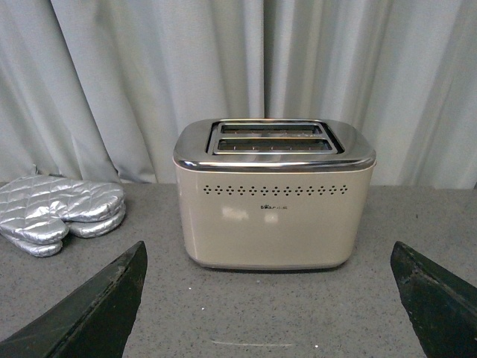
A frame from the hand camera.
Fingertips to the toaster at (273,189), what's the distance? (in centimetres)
~25.1 centimetres.
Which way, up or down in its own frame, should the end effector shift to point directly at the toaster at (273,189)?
Down.
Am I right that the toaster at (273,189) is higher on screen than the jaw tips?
Yes.
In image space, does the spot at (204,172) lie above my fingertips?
Yes.
